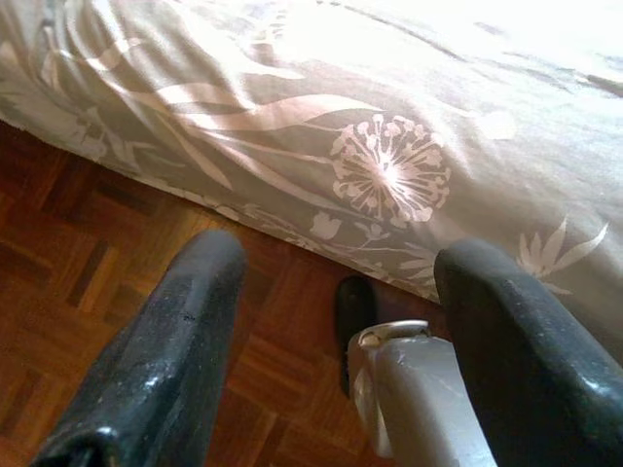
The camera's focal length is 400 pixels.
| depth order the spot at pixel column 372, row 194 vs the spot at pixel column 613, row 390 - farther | spot at pixel column 372, row 194 |
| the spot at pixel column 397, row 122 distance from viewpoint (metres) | 0.27 |
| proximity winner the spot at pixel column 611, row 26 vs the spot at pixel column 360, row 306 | spot at pixel column 611, row 26 |
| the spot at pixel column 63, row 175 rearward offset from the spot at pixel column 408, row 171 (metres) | 0.47 |
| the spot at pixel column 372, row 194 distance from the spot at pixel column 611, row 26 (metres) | 0.19 |
